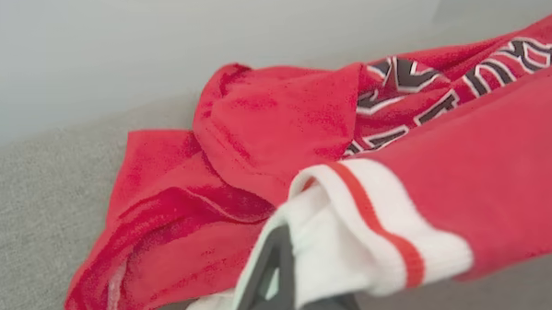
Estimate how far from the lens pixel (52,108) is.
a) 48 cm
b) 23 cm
a
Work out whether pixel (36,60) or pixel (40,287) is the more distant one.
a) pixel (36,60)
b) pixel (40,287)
a
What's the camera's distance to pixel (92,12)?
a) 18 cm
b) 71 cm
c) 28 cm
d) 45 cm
d
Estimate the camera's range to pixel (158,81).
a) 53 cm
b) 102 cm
a
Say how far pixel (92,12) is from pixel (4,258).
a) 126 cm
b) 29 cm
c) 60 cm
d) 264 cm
b
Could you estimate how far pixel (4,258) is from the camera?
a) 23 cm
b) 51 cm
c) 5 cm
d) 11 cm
a
